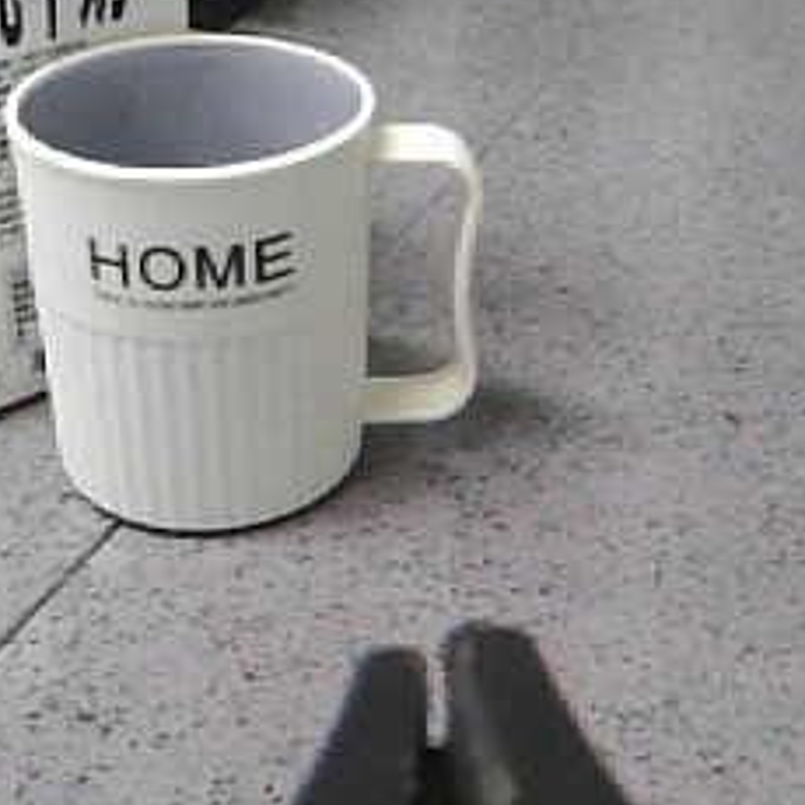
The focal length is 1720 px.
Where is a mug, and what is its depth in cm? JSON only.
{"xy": [229, 127], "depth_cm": 42.1}
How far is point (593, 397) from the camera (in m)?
0.460
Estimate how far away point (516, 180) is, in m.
0.573
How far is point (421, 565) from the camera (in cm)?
39.7
